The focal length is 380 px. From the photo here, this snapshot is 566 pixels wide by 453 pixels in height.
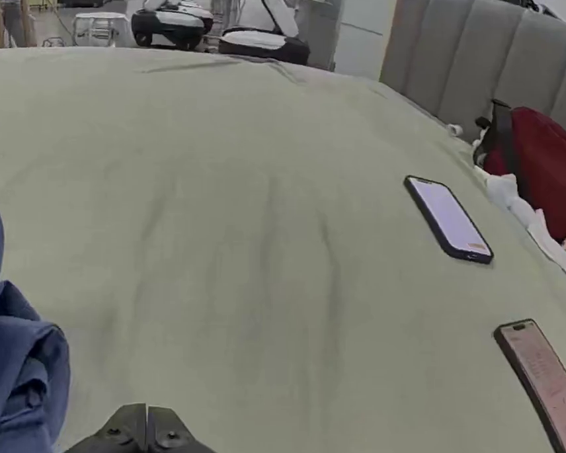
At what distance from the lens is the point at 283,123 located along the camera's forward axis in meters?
0.60

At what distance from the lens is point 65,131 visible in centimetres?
40.7

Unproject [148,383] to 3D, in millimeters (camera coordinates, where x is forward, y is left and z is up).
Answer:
(188, 71, -89)

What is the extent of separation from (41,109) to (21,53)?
48.8 cm

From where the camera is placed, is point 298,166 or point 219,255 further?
point 298,166

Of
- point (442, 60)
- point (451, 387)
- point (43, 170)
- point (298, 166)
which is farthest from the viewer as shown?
point (442, 60)

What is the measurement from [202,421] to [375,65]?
332.6cm

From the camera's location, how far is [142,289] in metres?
0.24

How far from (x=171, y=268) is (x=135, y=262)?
2.7 centimetres

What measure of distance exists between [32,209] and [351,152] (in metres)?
0.45

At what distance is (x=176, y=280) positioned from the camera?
0.851ft

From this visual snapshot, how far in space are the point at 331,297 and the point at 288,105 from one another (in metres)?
0.49

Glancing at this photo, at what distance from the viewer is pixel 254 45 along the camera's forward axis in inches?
103.93

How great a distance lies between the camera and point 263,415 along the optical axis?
0.20 m

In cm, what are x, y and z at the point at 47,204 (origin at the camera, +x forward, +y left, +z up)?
(28.4, 20.4, 2.2)

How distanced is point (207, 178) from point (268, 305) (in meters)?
0.18

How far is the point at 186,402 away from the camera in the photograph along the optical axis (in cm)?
18.7

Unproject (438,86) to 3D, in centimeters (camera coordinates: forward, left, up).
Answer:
(92.3, -42.9, 35.3)

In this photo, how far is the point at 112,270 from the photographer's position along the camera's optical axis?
24.7 centimetres

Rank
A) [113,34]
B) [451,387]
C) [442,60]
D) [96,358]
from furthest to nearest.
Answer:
[113,34] > [442,60] > [451,387] > [96,358]

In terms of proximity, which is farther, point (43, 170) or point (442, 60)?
point (442, 60)

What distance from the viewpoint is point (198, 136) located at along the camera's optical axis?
18.75 inches

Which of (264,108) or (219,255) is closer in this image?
(219,255)
